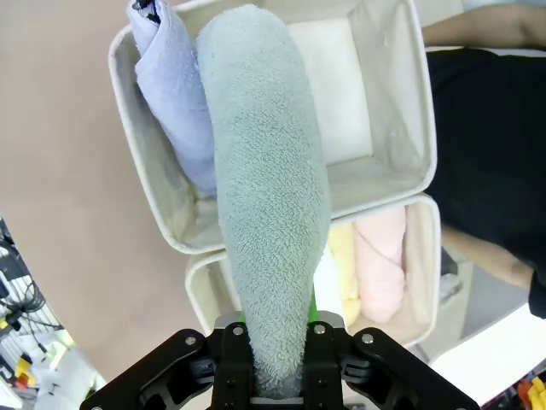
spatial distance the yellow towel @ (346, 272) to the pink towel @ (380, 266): 4.8 cm
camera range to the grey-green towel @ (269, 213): 11.5 cm
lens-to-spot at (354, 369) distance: 9.5 cm
